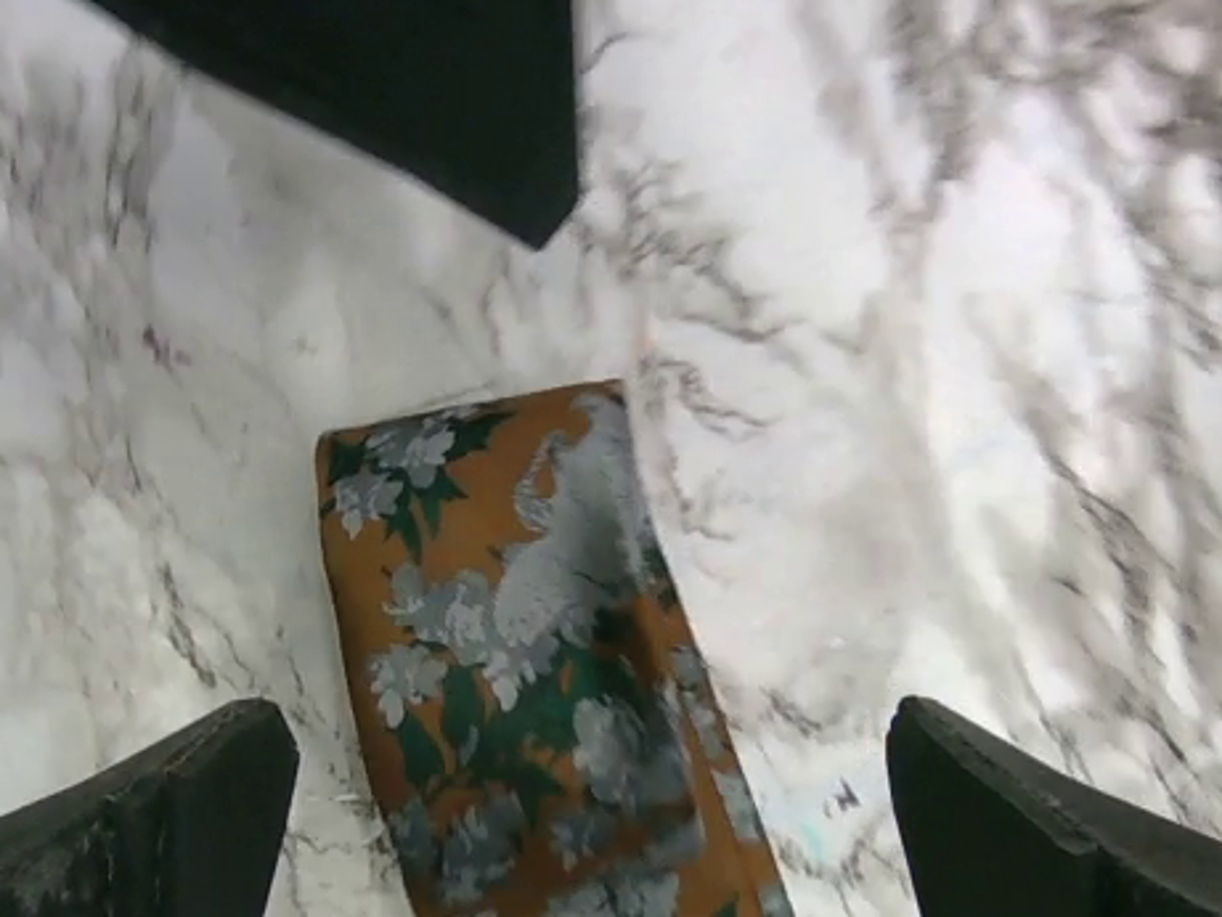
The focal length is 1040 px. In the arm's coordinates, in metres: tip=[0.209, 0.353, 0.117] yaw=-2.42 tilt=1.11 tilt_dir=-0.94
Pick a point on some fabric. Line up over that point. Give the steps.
Fabric: pixel (512, 621)
Spot straight below the gripper: (556, 751)
Error right in the picture: about -0.009 m
Error up in the picture: about 0.024 m
Picture right, in the arm's axes = (cos(yaw), sin(yaw)) = (cos(-2.42), sin(-2.42)) = (-0.751, -0.661)
Picture up, in the arm's axes = (-sin(yaw), cos(yaw)) = (0.661, -0.751)
Move = error right * picture right + error up * picture up = -0.009 * (-0.751, -0.661) + 0.024 * (0.661, -0.751) = (0.023, -0.012) m
New position = tip + move = (0.209, 0.353) + (0.023, -0.012) = (0.232, 0.341) m
Distance to move = sqrt(0.023^2 + (-0.012)^2) = 0.026 m
Lined up before the move (within 0.02 m)? 0.026 >= 0.02, so no
